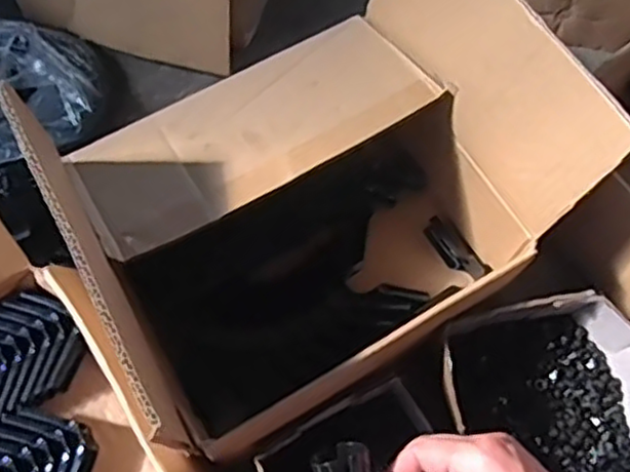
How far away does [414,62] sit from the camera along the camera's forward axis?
0.61 metres

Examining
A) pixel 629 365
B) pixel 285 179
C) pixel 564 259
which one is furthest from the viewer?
pixel 564 259

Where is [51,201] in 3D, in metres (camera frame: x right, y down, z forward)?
(-0.167, -0.022, 0.447)

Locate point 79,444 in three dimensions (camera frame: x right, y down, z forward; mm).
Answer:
(-179, 157, 548)

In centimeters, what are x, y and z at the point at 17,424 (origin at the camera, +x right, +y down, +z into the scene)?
(-23.2, 14.6, 56.1)

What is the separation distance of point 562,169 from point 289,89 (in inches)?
9.34

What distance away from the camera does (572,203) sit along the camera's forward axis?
534mm

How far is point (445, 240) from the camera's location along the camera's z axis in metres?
0.69

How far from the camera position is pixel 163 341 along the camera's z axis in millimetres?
639

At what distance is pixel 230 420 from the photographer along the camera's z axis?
2.069ft

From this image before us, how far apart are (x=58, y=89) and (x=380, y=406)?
458 millimetres

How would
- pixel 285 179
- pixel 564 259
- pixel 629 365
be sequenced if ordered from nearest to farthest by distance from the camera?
pixel 285 179 < pixel 629 365 < pixel 564 259

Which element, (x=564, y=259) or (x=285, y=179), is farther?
(x=564, y=259)

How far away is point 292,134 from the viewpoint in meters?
0.59

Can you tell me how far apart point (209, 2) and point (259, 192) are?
0.26 meters

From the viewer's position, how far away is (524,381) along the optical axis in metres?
0.67

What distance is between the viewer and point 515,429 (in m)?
0.66

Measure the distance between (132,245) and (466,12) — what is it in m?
0.32

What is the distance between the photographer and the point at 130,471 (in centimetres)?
58.0

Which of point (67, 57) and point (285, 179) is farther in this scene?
point (67, 57)

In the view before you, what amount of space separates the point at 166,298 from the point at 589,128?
38.4 cm

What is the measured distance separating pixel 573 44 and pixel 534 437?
0.44m

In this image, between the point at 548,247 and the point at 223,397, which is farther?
the point at 548,247
